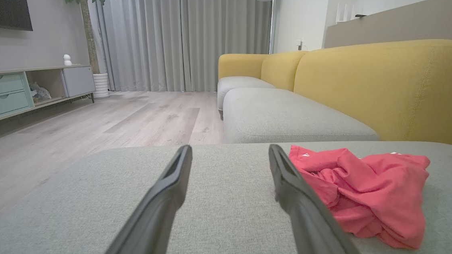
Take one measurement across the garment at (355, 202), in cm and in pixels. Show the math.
True size ≈ 9.5 cm
Endpoints: (353, 234), (359, 158)
Size in pixels = sqrt((359 - 353)^2 + (234 - 158)^2) = 76 px
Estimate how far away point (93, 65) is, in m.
2.79
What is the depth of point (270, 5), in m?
3.32
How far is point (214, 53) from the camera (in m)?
3.50
